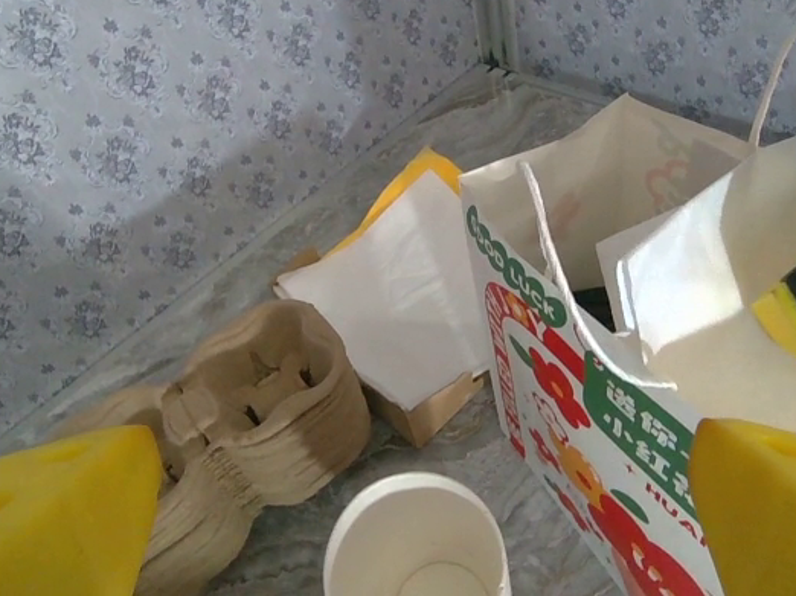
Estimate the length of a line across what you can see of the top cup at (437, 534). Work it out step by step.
True size ≈ 8.4 cm
Opposite edges: (331, 534), (500, 534)
Size in pixels = 500 - 331 = 169 px
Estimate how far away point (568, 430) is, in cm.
32.0
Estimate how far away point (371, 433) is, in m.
0.50
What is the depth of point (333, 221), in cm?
70.3
